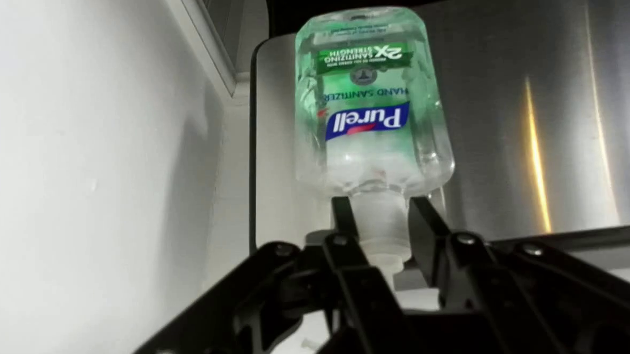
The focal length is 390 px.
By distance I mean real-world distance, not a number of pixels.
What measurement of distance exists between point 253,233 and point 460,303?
4.94 inches

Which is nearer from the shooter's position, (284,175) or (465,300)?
(465,300)

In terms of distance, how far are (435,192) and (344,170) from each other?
6.5 cm

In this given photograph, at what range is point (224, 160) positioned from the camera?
39.5 cm

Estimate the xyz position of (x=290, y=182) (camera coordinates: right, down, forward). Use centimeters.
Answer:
(-1.4, 0.3, 22.0)

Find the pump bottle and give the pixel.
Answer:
(372, 99)

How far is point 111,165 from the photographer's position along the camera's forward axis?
0.782 ft

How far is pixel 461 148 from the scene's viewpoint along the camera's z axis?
20.9 cm

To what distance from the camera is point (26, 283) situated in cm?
17.1

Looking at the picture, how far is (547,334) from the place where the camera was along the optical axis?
78 millimetres

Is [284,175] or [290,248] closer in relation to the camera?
[290,248]

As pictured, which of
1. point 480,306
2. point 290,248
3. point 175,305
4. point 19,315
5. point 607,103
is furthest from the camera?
point 175,305

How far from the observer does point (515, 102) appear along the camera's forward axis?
0.215 metres

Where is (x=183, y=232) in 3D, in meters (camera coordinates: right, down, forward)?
(-0.105, 0.045, 0.312)

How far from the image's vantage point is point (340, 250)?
0.393 ft

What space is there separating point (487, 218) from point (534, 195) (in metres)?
0.025

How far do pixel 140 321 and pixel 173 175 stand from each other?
11.3cm

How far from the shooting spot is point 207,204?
35.9 cm
